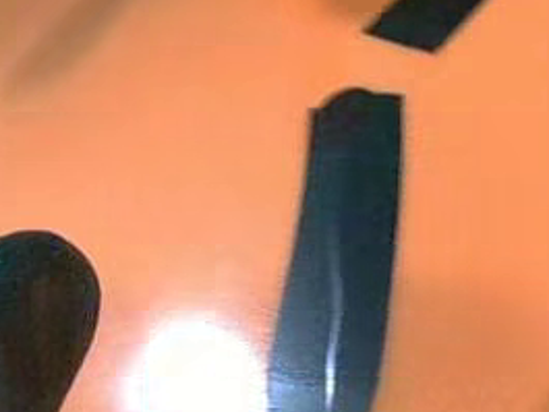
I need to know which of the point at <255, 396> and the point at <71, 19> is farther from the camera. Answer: The point at <71, 19>
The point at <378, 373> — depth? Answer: ~125 millimeters
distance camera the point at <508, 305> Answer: ~125 millimeters
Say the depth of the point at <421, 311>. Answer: ~129 millimeters
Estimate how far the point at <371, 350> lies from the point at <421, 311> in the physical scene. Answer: ~10 millimeters
